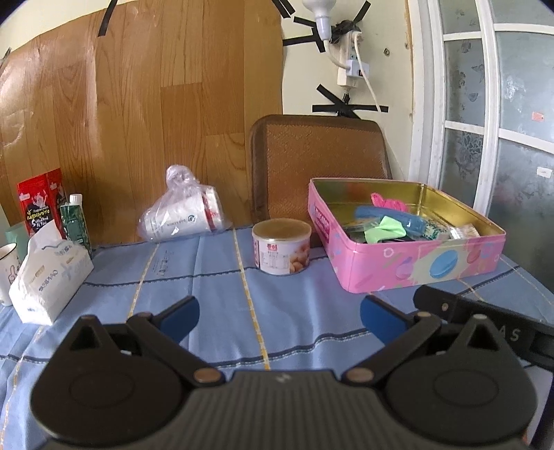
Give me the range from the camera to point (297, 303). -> Depth: 29.1 centimeters.
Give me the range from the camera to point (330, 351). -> Depth: 22.2 centimeters.
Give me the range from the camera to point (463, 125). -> Depth: 51.5 centimeters.
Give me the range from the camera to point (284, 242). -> Depth: 32.8 centimeters.
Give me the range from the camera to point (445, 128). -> Depth: 58.4 centimeters.
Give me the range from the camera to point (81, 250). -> Depth: 32.3 centimeters.
